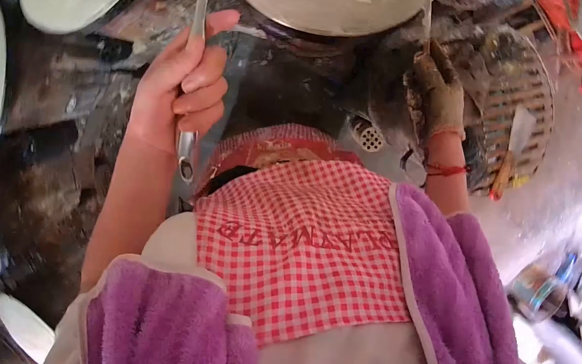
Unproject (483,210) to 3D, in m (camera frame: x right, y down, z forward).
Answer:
(1.045, 0.193, 1.465)

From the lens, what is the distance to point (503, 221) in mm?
1496

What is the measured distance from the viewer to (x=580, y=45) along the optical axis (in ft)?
2.675

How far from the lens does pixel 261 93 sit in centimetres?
120.4

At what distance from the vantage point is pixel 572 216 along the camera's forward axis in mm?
1595

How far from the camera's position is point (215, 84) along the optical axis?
0.821ft

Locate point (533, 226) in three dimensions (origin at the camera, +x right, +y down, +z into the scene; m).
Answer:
(1.551, 0.363, 1.537)

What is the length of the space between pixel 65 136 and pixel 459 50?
1.198m

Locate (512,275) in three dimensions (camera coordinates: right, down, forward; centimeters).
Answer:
(152.4, 72.7, 170.2)

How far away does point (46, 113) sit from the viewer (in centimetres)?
66.5

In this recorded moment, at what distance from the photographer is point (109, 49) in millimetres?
797

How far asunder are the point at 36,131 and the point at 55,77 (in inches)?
9.13

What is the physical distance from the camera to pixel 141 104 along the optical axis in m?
0.246

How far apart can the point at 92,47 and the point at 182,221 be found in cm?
82.5

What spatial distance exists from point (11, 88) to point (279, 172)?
720mm

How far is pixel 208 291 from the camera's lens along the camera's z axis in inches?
6.41
